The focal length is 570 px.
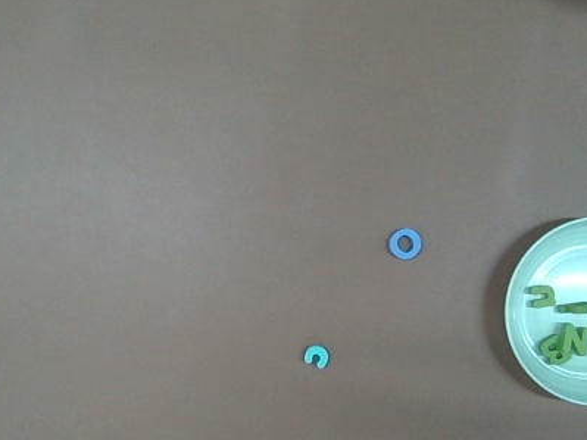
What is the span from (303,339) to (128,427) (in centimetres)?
21.6

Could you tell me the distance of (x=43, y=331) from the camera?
23.90 inches

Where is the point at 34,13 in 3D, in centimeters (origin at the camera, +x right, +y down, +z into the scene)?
(-28.5, -22.6, 63.4)

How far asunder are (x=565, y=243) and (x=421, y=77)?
235 millimetres

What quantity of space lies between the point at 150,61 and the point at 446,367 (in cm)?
46.4

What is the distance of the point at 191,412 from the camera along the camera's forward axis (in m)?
0.604

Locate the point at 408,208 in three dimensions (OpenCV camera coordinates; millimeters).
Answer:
(124, -12, 626)

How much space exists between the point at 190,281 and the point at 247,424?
0.168m

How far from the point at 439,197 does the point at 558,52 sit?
20.4cm

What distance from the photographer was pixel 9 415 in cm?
59.9

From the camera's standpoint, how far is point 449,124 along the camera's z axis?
634mm

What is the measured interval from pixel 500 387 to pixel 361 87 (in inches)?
14.15

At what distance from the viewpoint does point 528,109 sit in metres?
0.637

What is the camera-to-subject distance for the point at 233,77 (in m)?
0.633

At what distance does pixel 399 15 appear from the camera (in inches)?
25.30

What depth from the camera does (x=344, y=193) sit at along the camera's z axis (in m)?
0.626

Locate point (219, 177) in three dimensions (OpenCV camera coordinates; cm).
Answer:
(-8.0, -4.6, 62.5)

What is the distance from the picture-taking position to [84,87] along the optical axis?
0.629 meters
